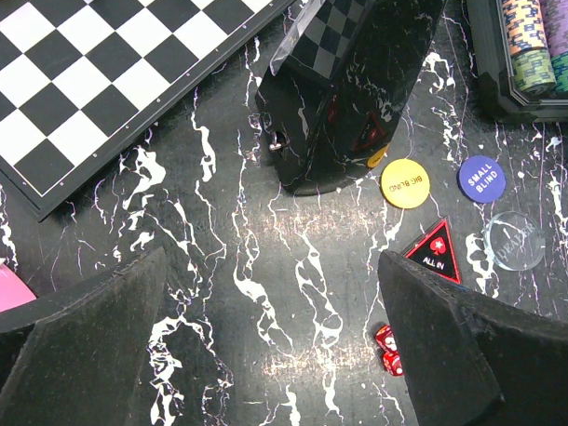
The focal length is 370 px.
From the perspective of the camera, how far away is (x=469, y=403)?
0.324 ft

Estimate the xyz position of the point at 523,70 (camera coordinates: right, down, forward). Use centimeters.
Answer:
(22.2, -13.2, 33.9)

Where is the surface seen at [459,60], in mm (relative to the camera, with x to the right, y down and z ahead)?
(183, -159, 381)

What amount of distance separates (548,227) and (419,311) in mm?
321

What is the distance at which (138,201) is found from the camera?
1.048ft

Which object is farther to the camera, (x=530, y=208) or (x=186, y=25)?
(x=530, y=208)

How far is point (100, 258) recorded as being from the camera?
30.8cm

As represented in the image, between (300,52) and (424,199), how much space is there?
0.193m

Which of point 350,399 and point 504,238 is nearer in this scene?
point 350,399

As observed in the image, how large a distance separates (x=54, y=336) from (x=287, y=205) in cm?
27.6

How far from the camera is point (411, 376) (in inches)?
5.03

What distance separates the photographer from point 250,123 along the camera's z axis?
34.2 centimetres

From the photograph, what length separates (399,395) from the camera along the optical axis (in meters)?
0.319

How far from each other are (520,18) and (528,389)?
1.262 feet

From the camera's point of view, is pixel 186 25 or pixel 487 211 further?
pixel 487 211

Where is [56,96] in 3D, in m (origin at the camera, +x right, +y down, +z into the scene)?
(-0.194, -0.100, 0.304)

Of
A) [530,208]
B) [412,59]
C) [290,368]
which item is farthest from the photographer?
[530,208]

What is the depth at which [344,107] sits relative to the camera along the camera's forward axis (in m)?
0.217

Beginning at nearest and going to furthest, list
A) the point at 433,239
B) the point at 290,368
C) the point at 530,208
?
the point at 290,368, the point at 433,239, the point at 530,208

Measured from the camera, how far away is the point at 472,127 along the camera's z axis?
37.0 centimetres

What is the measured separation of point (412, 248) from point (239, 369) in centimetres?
18.7

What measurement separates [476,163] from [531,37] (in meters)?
0.123

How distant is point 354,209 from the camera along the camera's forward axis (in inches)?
13.45
